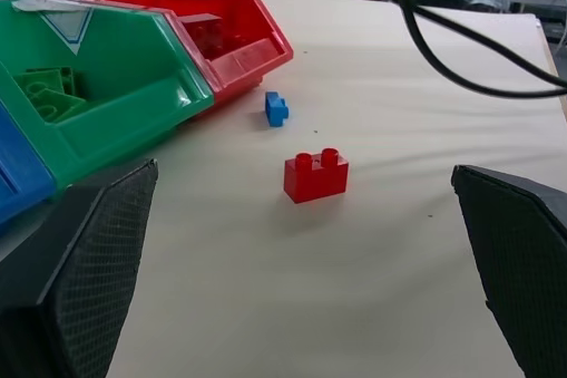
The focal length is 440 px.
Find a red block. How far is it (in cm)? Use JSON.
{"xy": [314, 176], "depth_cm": 23.6}
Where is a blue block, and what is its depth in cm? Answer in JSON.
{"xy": [274, 108], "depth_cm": 31.9}
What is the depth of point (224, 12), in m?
0.406
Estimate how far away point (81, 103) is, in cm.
23.2
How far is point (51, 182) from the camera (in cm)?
19.2
